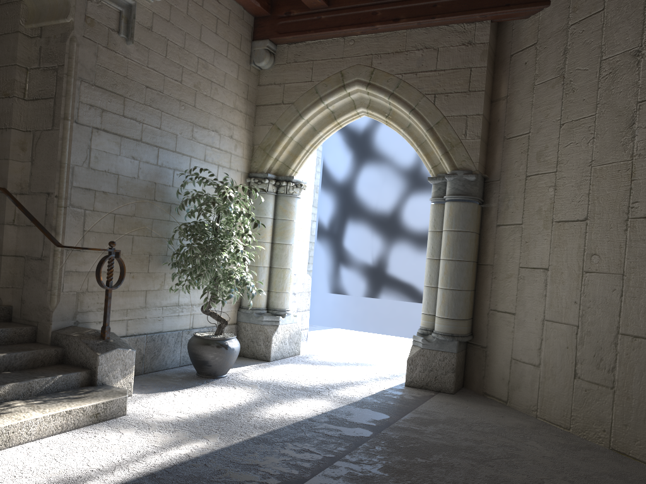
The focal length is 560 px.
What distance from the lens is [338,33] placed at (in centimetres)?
483

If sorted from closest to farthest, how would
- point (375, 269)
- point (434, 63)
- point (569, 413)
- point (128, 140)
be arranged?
point (569, 413) < point (128, 140) < point (434, 63) < point (375, 269)

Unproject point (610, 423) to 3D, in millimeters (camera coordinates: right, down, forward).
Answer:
(1686, 911, 3278)

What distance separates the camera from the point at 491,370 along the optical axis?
436 cm

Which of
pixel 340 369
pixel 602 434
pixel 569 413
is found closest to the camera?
pixel 602 434

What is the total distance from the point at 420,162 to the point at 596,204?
3.17m

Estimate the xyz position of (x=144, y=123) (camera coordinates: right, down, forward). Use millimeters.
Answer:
(-1293, -1052, 4054)

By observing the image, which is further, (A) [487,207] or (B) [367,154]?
(B) [367,154]

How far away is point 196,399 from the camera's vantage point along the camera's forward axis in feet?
11.9

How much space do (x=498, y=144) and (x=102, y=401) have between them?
3449 mm

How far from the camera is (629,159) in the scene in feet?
10.8

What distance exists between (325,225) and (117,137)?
3.52 m

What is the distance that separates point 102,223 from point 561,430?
10.9 ft

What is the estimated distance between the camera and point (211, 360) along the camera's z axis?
4192 millimetres

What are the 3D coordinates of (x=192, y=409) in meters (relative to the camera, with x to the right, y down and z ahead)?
(-0.80, 0.86, 3.40)

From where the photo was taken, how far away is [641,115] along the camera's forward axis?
323cm

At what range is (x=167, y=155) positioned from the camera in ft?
14.1

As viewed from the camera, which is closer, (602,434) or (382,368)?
(602,434)

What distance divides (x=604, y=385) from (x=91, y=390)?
3.02 m

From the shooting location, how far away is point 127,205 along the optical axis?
13.0 ft

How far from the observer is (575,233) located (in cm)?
365

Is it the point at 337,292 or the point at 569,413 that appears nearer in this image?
the point at 569,413

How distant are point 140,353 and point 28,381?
4.05ft
